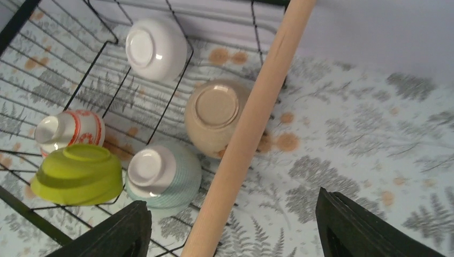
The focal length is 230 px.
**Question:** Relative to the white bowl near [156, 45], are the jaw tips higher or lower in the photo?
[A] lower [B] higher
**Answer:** A

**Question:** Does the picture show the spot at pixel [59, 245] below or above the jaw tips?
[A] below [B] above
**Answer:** A

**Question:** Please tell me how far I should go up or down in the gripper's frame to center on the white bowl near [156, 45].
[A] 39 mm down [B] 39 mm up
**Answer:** B

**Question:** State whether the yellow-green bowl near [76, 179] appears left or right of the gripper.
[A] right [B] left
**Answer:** B

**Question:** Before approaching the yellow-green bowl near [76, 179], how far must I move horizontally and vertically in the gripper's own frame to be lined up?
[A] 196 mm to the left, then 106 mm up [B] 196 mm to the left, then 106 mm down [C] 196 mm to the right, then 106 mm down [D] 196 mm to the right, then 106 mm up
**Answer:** B

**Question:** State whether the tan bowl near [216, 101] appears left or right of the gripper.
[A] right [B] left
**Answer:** B

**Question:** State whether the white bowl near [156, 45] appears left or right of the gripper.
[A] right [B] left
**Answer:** B

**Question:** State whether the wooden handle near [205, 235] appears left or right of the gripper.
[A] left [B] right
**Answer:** A

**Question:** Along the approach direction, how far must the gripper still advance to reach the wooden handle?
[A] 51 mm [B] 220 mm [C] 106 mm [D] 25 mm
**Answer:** D

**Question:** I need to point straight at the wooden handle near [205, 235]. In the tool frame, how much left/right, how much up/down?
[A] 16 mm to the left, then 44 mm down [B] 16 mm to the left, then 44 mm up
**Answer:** A

